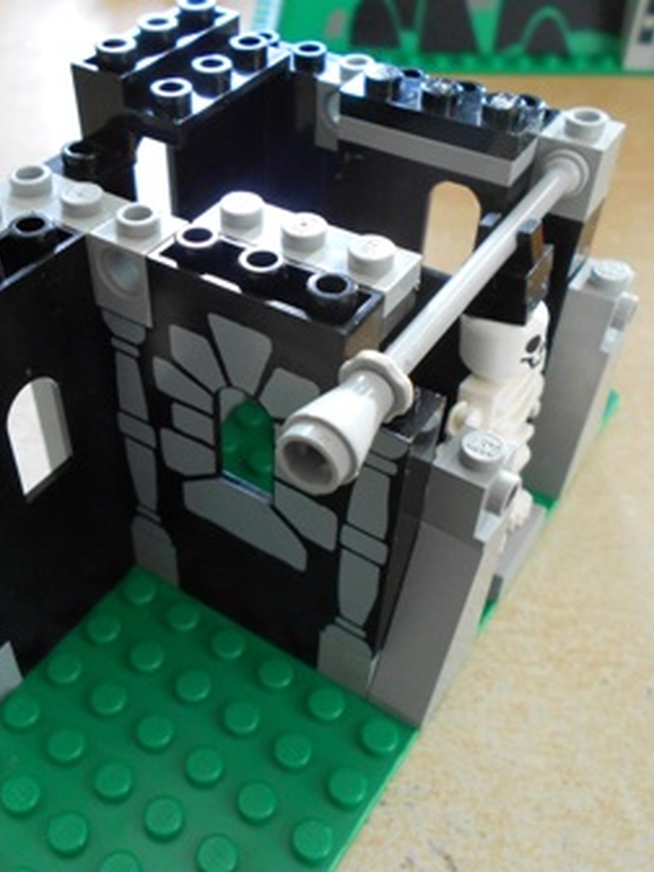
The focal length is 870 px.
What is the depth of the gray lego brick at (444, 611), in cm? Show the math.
Endpoints: (460, 540), (403, 719)
True span ≈ 2.4 cm
Apparent span = √((460 - 403)² + (719 - 540)²) = 188 px
Distance from the camera = focal length · true span / apparent span = 870 · 2.4 / 188 = 11.1 cm
